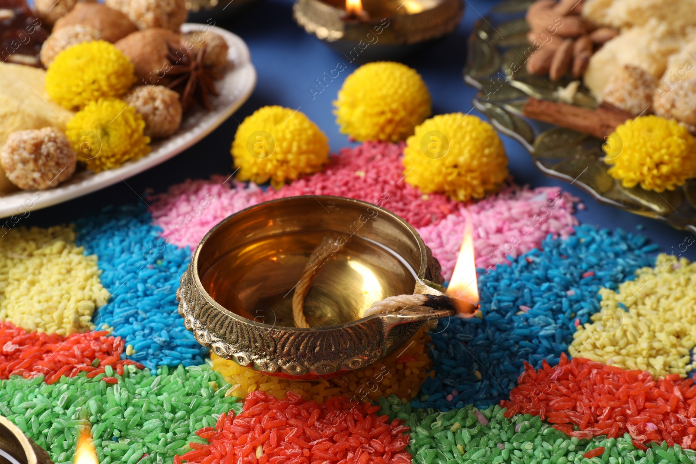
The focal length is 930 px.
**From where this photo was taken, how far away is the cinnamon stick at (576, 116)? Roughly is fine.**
approximately 26 cm

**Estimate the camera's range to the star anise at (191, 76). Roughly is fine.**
approximately 27 cm

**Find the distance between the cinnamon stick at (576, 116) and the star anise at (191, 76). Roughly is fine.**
approximately 11 cm

